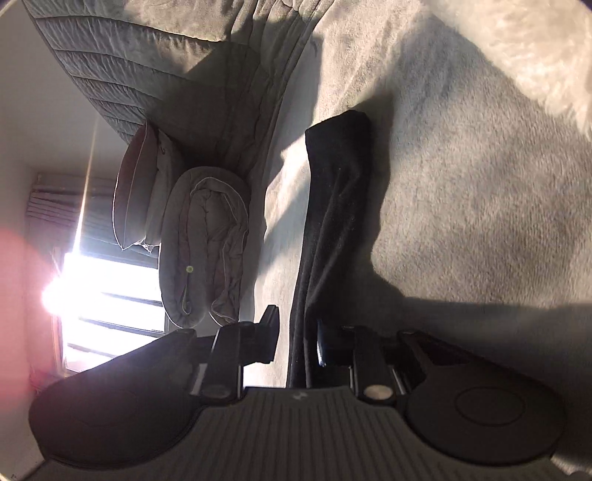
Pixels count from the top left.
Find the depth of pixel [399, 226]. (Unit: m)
Maybe 0.123 m.
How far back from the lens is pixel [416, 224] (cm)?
That's 11.1 cm.
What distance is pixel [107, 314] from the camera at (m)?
2.136 m or so.
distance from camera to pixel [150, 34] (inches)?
About 12.3 in.
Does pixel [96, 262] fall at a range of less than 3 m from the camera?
yes
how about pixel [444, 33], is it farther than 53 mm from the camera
yes
